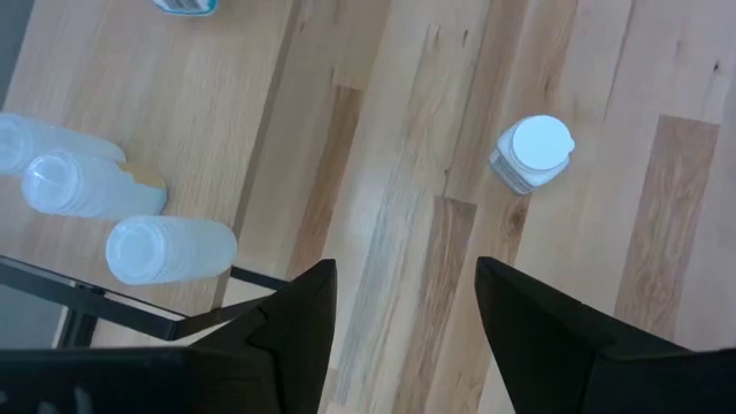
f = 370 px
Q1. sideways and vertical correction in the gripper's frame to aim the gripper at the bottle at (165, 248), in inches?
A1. In gripper coordinates, pointing the fingers straight at the bottle at (165, 248) calls for a shift of 4.3 in to the left and 0.9 in down.

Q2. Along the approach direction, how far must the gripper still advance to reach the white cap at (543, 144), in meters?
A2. Measured along the approach axis, the fingertips are short of the white cap at (543, 144) by 0.165 m.

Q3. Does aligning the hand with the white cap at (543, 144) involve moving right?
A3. Yes

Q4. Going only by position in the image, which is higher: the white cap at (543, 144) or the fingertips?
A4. In the image, the white cap at (543, 144) appears higher than the fingertips.

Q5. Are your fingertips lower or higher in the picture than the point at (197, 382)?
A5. The fingertips are higher in the picture.

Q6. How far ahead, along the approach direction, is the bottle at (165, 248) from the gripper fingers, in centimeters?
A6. The gripper's remaining advance to be level with the bottle at (165, 248) is 6.3 cm.

